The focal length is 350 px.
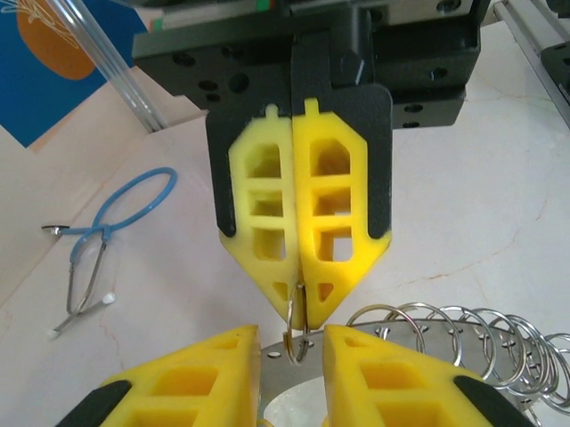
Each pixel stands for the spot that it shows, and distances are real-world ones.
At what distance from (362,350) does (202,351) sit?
0.04m

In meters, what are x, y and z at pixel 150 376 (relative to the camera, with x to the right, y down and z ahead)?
(-0.026, 0.032, 0.067)

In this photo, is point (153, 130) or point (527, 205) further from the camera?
point (153, 130)

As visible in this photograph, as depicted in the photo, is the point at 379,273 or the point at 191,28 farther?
the point at 379,273

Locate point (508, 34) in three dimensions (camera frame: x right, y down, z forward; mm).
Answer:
(296, -237, 459)

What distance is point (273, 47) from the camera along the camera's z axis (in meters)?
0.10

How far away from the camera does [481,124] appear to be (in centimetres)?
35.7

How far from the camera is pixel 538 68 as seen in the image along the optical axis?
1.251ft

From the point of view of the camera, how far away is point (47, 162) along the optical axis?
2.059 ft

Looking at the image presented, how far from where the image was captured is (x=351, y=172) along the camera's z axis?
0.09 m

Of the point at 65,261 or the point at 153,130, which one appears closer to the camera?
the point at 65,261

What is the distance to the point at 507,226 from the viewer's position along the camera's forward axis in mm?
262

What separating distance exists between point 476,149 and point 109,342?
410 mm

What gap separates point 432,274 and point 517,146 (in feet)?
0.52

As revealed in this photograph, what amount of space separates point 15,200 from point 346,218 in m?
0.67

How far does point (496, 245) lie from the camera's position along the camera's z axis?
25.5 cm

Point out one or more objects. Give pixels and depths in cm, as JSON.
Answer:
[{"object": "blue-tubed stethoscope", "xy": [125, 209], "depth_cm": 56.1}]

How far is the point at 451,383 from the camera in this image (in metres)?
0.06
